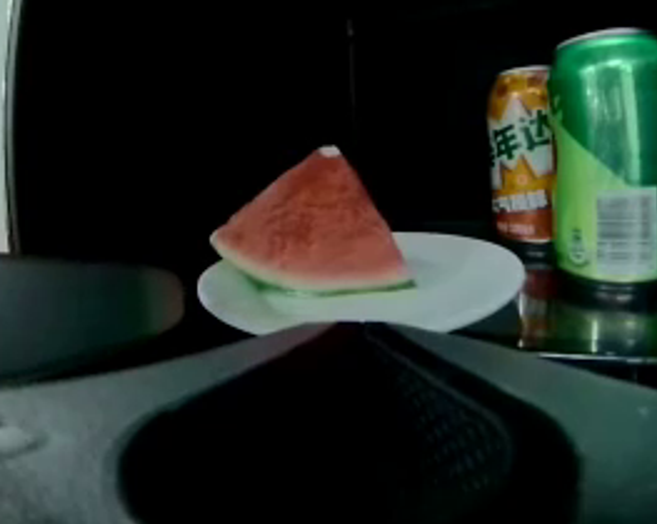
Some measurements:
(1) How far does the camera sit from the spot at (608, 258)? A rough figure will do.
Solution: 14 centimetres
(2) How much distance separates the camera from the wedge near (316, 228)? A rough figure will do.
Solution: 16 centimetres
(3) Would you say the spot at (620, 103) lies more than 20 centimetres from where the camera is? Answer yes or no.
Solution: No
(4) am i right that the spot at (535, 208) is further from camera than the spot at (311, 288)
Answer yes or no.
Solution: Yes
(5) Quick one: how much further out is the spot at (16, 180) than the spot at (593, 58)? A rough figure will do.
Solution: 3 centimetres
(6) Depth estimate for the spot at (358, 230), please. A rough figure will do.
Solution: 16 centimetres
